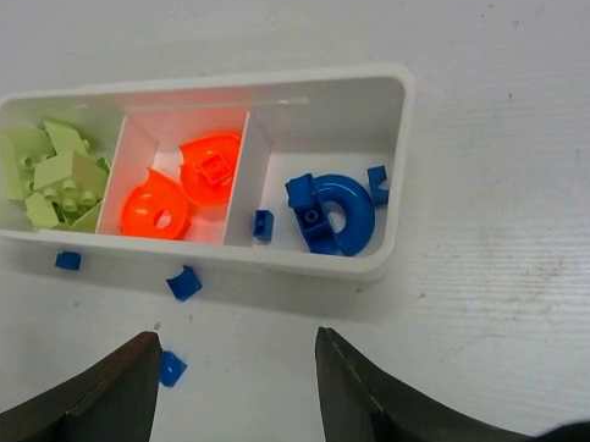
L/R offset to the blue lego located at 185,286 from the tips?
Left by 1.5 inches
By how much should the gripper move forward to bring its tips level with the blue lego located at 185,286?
4.3 inches
